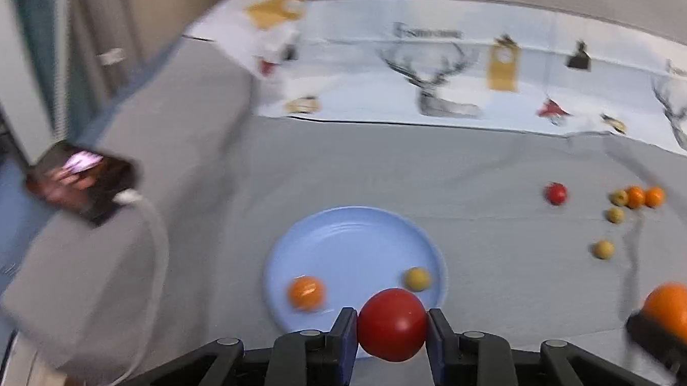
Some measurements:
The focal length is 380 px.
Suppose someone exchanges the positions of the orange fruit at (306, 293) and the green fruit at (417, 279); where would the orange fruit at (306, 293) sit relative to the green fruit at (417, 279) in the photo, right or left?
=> Right.
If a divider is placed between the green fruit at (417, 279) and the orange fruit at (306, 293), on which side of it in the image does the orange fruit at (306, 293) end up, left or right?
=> Left.
